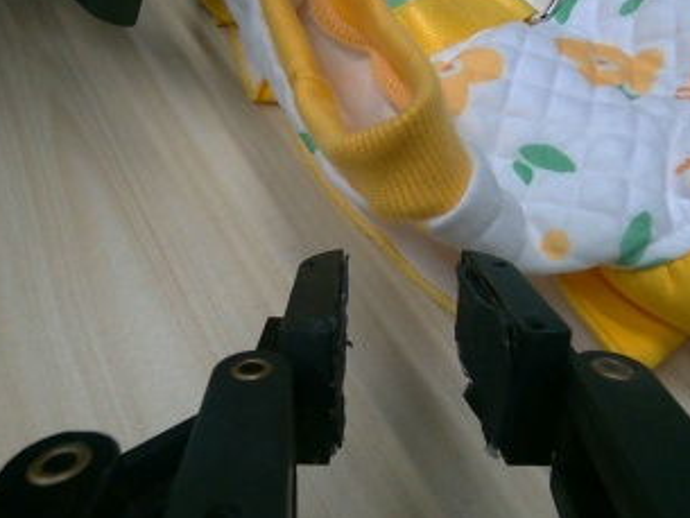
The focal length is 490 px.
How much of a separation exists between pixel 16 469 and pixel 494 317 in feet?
0.214

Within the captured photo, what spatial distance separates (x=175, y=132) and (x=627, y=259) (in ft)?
0.509

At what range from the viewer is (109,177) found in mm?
177

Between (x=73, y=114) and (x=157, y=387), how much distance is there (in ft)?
0.396

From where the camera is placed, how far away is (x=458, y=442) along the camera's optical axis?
123mm

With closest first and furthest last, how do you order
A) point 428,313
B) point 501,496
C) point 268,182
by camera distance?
point 501,496
point 428,313
point 268,182

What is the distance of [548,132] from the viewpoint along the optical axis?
0.149 m

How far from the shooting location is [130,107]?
0.192 m

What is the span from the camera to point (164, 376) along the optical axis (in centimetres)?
14.0

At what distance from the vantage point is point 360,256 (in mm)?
150

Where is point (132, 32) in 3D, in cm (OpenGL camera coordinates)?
(-9.1, 9.7, -21.3)

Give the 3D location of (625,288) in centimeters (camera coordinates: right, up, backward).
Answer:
(7.7, -0.8, -13.2)

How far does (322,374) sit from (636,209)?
107 millimetres

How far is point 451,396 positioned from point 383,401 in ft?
0.059

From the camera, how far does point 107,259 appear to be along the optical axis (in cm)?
16.1

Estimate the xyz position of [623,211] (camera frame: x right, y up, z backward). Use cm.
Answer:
(7.6, 1.3, -13.1)

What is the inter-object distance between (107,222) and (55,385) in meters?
0.055

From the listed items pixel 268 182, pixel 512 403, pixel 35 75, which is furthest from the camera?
pixel 35 75

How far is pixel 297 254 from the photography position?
0.499ft

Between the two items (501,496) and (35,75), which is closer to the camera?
(501,496)

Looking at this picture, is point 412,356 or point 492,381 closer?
point 492,381

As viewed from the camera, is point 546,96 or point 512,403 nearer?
point 512,403

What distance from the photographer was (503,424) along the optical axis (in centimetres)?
7.4
